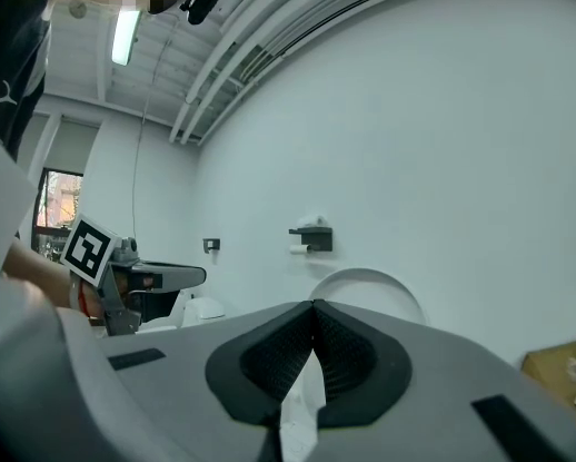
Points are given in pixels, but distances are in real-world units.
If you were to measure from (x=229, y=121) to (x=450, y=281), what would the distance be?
221.3cm

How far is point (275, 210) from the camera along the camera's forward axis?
947 mm

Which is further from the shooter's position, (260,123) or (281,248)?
(260,123)

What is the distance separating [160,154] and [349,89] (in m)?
2.555

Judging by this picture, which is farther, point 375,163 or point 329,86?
point 329,86

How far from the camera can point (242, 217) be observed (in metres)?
1.193

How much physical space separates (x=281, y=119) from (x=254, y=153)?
0.322 meters

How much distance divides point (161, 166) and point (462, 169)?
2949 mm

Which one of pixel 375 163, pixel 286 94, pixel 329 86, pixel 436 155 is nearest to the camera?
pixel 436 155

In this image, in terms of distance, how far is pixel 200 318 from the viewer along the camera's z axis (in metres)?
0.912

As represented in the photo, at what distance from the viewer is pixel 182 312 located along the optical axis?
142.1 centimetres

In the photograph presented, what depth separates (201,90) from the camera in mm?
1446

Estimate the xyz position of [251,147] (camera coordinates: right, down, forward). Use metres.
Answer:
(-0.290, -0.634, 1.205)

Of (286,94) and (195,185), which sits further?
(195,185)

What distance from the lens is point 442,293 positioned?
0.375m

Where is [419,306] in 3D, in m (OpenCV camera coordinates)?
(0.272, 0.167, 0.279)

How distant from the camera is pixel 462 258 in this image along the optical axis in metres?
0.340

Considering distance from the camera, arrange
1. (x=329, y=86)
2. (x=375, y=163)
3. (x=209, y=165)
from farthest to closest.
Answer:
1. (x=209, y=165)
2. (x=329, y=86)
3. (x=375, y=163)

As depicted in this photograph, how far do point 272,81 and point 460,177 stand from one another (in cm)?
151.7

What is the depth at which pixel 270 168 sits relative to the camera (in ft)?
3.313

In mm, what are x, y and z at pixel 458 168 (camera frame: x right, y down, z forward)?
(522, -187, 343)

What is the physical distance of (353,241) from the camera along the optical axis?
23.92 inches

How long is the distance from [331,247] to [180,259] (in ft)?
7.205
